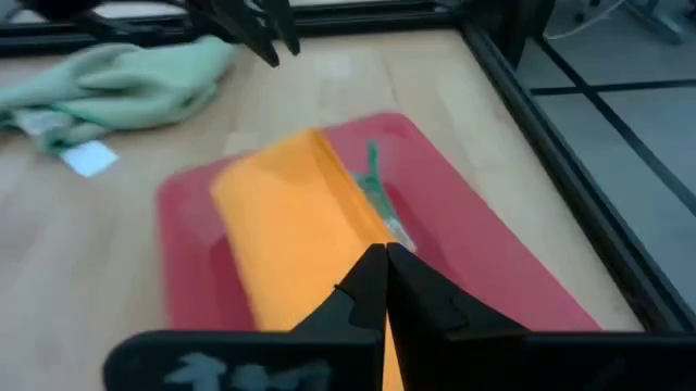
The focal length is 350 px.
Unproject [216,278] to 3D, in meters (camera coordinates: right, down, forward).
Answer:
(-0.098, 0.060, 0.258)

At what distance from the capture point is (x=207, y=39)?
0.447 m

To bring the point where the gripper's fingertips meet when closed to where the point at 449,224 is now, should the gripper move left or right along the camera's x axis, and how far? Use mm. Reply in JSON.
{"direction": "right", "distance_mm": 69}

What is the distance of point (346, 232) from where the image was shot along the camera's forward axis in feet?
0.622

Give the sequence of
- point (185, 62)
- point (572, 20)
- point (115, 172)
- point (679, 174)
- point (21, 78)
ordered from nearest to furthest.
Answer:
point (115, 172) → point (185, 62) → point (21, 78) → point (679, 174) → point (572, 20)

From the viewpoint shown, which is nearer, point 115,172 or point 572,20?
point 115,172

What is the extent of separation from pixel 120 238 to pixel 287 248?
7.29 inches

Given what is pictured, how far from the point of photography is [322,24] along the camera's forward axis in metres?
0.503

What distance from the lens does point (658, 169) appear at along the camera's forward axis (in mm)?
1444

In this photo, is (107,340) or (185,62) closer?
(107,340)

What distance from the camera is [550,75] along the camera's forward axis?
195.3 centimetres

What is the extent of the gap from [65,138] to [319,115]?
26.1 centimetres

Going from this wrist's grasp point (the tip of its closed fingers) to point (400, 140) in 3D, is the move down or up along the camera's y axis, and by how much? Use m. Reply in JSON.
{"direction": "up", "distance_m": 0.073}

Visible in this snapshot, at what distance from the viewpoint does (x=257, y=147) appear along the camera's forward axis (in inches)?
14.09

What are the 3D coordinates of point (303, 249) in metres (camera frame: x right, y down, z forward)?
(-0.025, 0.028, 0.186)

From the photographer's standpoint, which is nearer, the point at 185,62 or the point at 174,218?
the point at 174,218

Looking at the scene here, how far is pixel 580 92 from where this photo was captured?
1.822 meters

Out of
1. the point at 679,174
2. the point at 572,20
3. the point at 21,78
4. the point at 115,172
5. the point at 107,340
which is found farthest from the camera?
the point at 572,20

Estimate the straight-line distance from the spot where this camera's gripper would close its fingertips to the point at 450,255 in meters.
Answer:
0.170

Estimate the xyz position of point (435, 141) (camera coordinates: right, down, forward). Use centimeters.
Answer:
(8.5, -5.5, 35.4)

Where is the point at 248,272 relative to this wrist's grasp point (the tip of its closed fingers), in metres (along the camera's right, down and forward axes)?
(-0.064, 0.021, 0.076)

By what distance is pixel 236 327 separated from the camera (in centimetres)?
23.3

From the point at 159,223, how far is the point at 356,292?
277 mm

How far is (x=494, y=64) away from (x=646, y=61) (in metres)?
2.322

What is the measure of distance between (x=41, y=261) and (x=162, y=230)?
9.2 cm

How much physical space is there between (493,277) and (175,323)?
0.736ft

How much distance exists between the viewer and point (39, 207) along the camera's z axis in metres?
0.311
